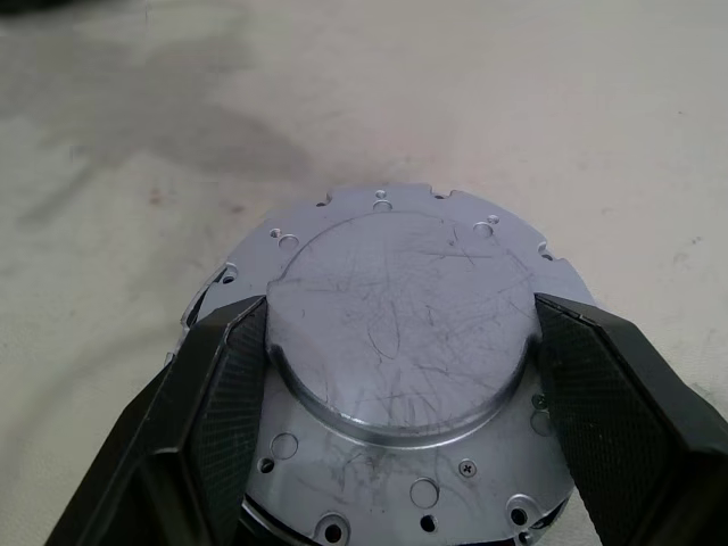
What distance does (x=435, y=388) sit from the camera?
8.7cm

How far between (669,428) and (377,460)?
0.047 meters

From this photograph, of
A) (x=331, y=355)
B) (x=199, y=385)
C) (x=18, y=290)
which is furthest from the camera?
(x=18, y=290)

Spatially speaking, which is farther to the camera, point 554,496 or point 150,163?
point 150,163

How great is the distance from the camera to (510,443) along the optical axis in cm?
8.6

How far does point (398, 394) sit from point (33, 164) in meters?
0.185

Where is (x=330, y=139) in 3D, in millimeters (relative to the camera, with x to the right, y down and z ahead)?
(-11, -57, 190)

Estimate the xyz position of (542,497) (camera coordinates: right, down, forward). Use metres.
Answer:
(0.034, 0.040, 0.081)

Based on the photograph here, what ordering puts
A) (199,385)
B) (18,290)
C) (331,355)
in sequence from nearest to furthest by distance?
(199,385)
(331,355)
(18,290)

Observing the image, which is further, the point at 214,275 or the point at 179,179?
the point at 179,179

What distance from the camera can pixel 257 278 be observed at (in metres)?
0.107

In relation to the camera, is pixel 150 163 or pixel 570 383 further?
pixel 150 163

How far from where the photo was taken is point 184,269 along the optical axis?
0.502 ft

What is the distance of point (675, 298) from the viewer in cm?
13.9

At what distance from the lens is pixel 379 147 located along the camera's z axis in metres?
0.187

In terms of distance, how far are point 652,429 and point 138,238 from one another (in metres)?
0.159

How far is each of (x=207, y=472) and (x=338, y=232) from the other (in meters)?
0.064

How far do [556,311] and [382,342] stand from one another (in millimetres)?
35

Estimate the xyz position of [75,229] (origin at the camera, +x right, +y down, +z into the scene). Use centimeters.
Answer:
(-10.3, -1.7, 16.5)

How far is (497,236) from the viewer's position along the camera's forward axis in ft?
0.375

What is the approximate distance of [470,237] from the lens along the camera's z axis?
11.0cm

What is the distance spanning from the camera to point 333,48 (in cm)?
21.9

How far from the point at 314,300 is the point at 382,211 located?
0.033 m
